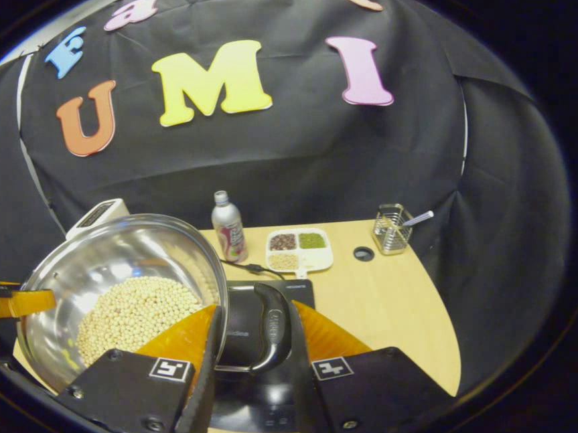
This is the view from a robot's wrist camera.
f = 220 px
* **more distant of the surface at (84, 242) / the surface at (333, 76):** surface at (333, 76)
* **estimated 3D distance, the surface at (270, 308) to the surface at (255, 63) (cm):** 70.8
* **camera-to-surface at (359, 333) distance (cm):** 31.2
